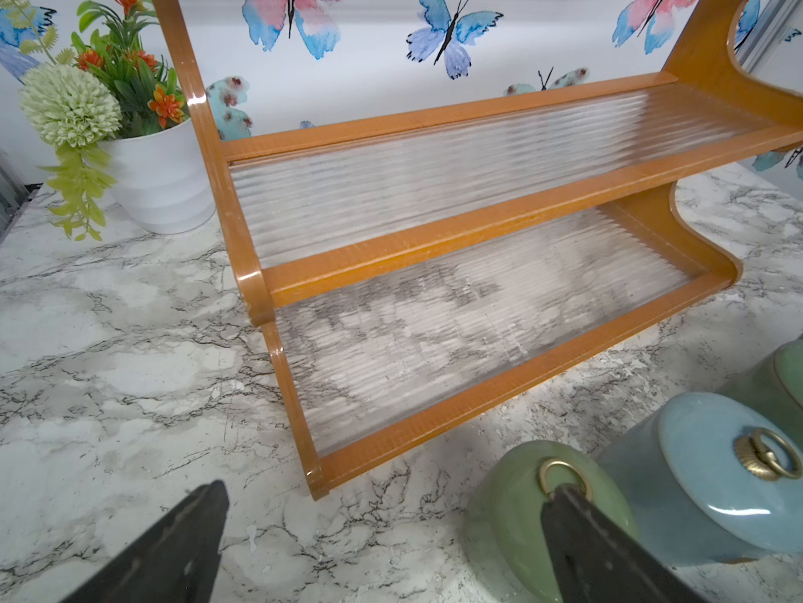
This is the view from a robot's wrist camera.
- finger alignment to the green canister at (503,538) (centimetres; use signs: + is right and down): +6.0, +8.5
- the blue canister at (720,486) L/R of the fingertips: right
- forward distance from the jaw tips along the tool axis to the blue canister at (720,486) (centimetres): 5.1
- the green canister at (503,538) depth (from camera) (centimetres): 16.9
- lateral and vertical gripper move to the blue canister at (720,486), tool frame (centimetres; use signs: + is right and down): +17.1, +6.5
